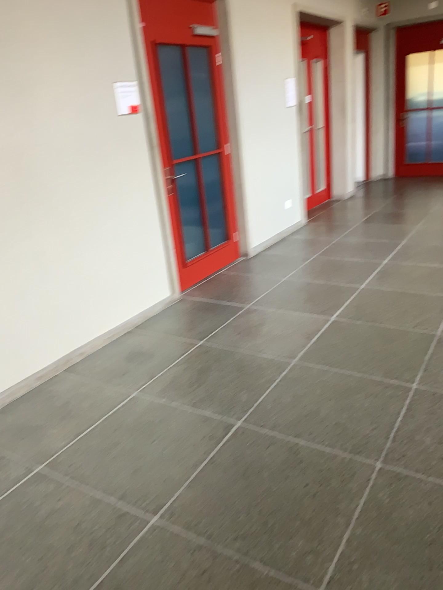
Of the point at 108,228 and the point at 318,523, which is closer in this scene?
the point at 318,523

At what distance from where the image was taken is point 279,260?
4875mm

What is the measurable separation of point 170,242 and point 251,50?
2193mm

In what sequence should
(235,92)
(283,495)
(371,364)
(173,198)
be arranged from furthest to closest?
(235,92), (173,198), (371,364), (283,495)

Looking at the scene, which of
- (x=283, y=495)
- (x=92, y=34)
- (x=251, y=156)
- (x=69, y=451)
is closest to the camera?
(x=283, y=495)

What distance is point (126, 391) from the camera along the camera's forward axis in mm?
2865

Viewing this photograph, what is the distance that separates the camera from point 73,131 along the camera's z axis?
3111 mm

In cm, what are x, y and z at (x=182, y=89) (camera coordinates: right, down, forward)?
(-34, -172, 417)

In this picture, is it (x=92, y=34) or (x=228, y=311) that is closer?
(x=92, y=34)

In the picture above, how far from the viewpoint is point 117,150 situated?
3.46 m

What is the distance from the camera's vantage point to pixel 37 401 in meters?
2.85

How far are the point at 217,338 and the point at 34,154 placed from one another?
5.38 feet

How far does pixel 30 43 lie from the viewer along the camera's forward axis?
9.18ft

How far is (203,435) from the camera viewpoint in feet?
7.93

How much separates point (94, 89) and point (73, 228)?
0.91 m

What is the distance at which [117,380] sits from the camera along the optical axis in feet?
9.85

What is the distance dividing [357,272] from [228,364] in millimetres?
1861

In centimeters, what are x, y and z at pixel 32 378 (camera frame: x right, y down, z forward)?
(-117, 52, 303)

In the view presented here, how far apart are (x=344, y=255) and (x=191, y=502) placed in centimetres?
334

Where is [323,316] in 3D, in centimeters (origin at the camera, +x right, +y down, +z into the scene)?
(74, 16, 361)

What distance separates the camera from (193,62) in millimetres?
4254

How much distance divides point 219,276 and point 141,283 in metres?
0.96

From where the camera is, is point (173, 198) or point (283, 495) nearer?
point (283, 495)
